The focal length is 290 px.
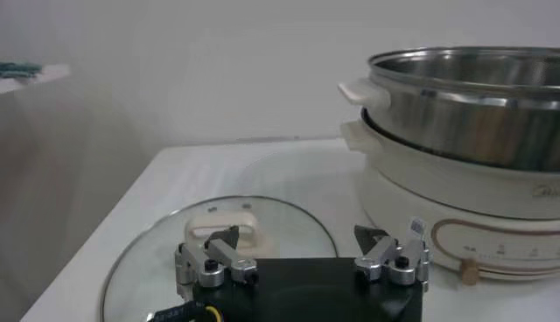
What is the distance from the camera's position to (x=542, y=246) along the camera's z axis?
0.279 m

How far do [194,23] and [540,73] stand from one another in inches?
23.96

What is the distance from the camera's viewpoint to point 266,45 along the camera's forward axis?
0.617 m

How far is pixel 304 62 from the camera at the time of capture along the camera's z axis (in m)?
0.633

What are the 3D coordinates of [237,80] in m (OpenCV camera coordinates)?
(-0.102, -0.189, 0.648)

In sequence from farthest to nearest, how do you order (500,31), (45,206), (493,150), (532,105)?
(45,206) > (500,31) > (493,150) > (532,105)

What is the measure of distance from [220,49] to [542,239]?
60.8cm

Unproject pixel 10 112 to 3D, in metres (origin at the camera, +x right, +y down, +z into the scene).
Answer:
(-0.641, -0.121, 0.671)

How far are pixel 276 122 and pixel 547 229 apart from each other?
20.72 inches

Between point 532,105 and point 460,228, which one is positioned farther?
point 460,228

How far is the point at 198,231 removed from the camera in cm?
34.5

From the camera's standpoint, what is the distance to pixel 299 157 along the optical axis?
624 mm

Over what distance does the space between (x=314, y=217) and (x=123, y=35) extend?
54.8cm

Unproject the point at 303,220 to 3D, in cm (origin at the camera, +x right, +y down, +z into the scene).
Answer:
(3.0, 8.5, 42.7)

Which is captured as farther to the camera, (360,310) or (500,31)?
(500,31)

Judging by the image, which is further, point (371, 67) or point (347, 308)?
point (371, 67)

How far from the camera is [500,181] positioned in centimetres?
26.0

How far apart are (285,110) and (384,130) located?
1.222ft

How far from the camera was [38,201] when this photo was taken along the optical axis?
2.567 ft

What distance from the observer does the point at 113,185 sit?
2.508 feet

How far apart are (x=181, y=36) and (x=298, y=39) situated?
0.249m

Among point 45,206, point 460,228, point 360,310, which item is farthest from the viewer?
point 45,206

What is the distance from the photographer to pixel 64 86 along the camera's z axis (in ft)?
2.121
